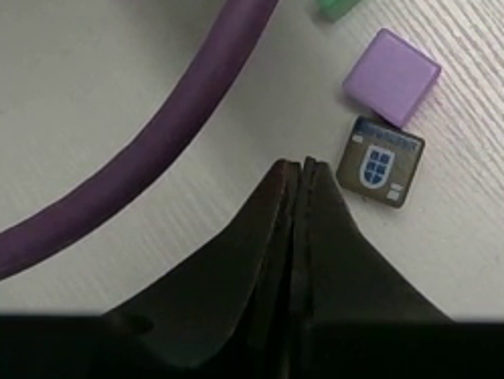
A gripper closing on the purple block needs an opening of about 3.0 cm.
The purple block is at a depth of 31.9 cm.
